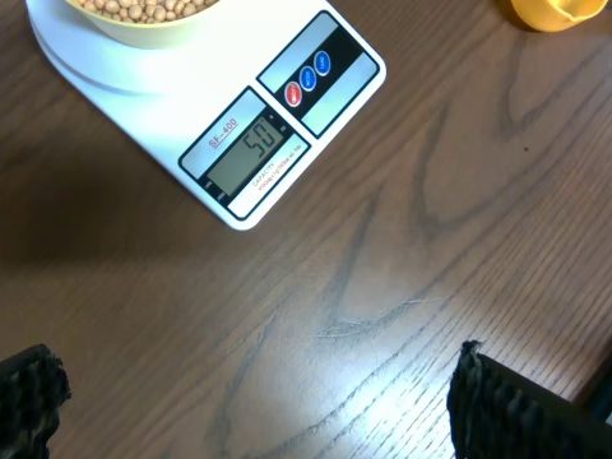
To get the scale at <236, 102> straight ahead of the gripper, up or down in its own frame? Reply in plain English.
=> In the gripper's own frame, the vertical direction toward the scale at <236, 102> is up.
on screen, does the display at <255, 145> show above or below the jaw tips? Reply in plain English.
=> The display at <255, 145> appears above the jaw tips in the photo.
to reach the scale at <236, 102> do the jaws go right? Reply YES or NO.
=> NO
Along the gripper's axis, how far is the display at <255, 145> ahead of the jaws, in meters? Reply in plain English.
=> The approach-axis offset between the TCP and the display at <255, 145> is 0.188 meters.
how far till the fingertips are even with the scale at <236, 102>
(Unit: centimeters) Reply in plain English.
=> Along the gripper's pointing direction, the scale at <236, 102> lies ahead of the fingertips by 19.8 centimeters.
